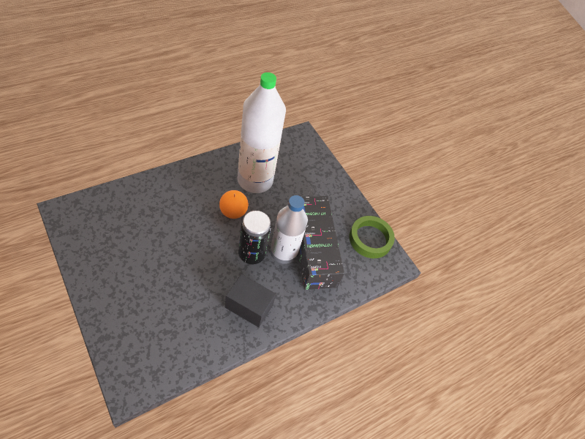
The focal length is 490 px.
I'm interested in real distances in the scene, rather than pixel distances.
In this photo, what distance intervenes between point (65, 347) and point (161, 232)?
90.6 cm

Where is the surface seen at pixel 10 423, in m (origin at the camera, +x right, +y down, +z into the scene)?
(-0.892, 0.645, 1.543)

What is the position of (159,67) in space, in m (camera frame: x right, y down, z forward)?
(-0.701, -0.797, 2.561)

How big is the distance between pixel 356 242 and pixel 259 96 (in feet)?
1.275

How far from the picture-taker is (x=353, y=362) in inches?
71.52

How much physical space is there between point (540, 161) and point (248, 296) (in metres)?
2.198

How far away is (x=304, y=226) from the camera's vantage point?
0.971 metres

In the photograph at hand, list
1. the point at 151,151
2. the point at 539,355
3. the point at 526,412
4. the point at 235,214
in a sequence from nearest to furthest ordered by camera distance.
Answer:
the point at 235,214 → the point at 526,412 → the point at 539,355 → the point at 151,151

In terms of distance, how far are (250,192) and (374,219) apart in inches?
11.87

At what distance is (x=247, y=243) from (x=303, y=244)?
0.408 ft

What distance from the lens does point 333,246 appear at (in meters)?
1.034

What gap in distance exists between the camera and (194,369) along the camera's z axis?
0.915 metres

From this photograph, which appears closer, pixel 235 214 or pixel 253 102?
pixel 253 102

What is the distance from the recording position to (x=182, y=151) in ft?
7.430

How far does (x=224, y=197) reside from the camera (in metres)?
1.081

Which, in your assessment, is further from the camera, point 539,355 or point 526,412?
point 539,355

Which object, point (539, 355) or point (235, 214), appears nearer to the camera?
point (235, 214)

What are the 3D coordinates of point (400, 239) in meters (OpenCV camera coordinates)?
(0.479, 0.089, 2.164)

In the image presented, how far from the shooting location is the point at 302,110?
2535mm

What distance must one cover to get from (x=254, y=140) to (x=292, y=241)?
8.93 inches

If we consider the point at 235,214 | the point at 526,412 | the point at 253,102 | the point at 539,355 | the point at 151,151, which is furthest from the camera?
the point at 151,151

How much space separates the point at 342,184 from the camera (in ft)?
4.011

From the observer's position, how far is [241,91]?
2.549m
